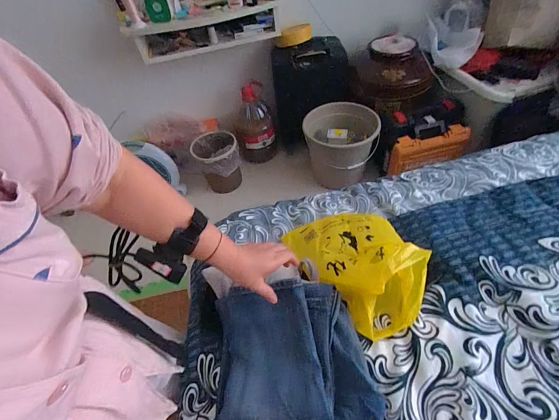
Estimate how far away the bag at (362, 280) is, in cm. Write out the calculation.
Endpoints: (321, 218), (411, 325)
Real size ≈ 27.0 cm
Size in the image = √((411 - 321)² + (325 - 218)²) = 140 px
Focal length ≈ 290 px
Depth = focal length · real size / size in the image = 290 · 27.0 / 140 = 55.9 cm
